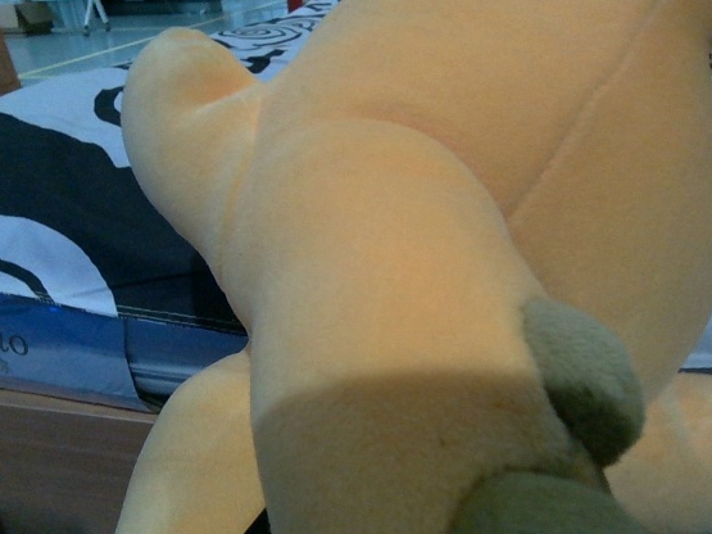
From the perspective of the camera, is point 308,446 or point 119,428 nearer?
point 308,446

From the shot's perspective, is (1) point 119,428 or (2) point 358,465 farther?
(1) point 119,428

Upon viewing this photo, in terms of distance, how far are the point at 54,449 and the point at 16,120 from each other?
19.7 centimetres

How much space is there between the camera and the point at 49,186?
247 millimetres

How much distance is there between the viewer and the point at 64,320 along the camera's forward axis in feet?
0.842

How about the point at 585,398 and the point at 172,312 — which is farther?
the point at 172,312

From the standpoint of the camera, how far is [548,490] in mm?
63

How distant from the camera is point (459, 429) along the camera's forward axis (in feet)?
0.232

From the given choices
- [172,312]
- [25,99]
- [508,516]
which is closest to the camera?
[508,516]

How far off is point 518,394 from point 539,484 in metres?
0.012

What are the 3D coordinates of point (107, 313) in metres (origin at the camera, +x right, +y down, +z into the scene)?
(-0.106, 0.020, 0.219)

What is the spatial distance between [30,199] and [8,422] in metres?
0.153

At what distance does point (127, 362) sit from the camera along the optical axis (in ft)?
0.861

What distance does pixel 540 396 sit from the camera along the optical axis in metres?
0.071

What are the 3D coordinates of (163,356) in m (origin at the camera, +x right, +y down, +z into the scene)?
(-0.096, 0.045, 0.258)

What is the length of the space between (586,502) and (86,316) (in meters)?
0.250

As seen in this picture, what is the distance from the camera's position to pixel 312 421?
0.081 m

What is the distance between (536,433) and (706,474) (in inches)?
3.25

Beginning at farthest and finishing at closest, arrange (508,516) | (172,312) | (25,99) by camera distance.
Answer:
(25,99) → (172,312) → (508,516)

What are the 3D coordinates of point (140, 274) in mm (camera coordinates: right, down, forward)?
(-93, 3, 221)

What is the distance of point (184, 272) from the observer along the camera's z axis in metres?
0.218

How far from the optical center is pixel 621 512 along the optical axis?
0.062m
